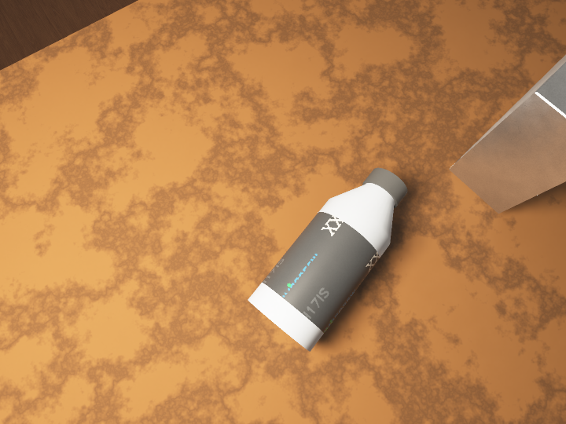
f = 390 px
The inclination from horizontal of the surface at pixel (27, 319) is 0°.
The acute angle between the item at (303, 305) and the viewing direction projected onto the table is 39°.
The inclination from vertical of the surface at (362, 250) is 61°.
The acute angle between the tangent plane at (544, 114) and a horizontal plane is 90°.
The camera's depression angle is 75°.
